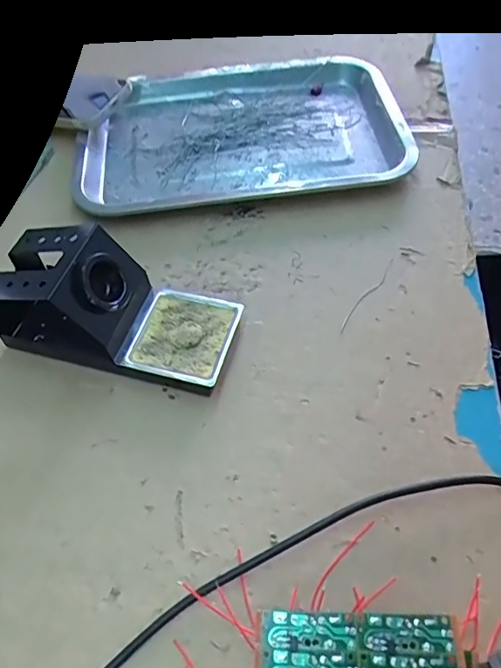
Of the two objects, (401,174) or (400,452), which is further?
(401,174)

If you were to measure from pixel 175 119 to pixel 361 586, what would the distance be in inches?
17.93

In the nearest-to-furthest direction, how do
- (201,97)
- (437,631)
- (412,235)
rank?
(437,631) < (412,235) < (201,97)

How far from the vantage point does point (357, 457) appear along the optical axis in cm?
32.2

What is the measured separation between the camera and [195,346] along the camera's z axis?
1.164ft

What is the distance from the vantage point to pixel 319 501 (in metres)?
0.306

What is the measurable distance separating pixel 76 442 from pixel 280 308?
0.562 feet

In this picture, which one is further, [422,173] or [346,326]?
[422,173]

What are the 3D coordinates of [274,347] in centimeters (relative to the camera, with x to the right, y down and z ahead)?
(1.7, 1.0, 37.1)

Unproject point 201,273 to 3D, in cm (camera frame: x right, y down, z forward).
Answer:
(-4.0, -4.9, 41.6)

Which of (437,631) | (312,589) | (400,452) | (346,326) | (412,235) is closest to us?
(437,631)

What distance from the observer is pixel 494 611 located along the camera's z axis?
268 millimetres

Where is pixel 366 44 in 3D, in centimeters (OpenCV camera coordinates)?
(13.3, -33.3, 59.4)

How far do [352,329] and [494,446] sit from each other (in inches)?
4.73

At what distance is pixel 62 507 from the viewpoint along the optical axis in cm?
31.5

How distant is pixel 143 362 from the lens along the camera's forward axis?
350mm

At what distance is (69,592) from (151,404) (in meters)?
0.120

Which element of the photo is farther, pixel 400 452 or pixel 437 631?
pixel 400 452

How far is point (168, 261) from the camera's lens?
426 mm

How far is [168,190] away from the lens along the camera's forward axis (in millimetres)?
475

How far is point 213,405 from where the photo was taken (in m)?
0.348

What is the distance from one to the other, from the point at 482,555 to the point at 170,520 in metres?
0.177

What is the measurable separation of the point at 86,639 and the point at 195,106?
48.4cm
